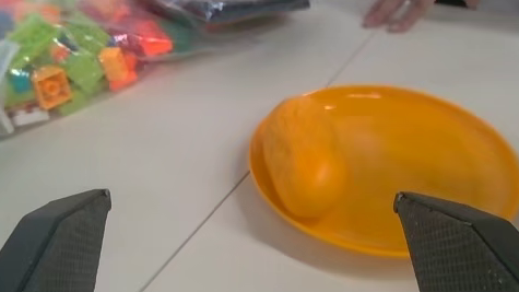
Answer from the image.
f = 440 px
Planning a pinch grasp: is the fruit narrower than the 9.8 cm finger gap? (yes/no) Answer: yes
